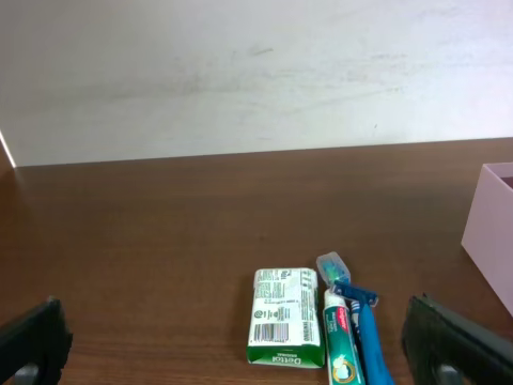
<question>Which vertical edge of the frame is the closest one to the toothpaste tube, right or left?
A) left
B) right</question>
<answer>B) right</answer>
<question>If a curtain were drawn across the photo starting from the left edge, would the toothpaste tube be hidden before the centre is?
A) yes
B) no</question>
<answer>B) no</answer>
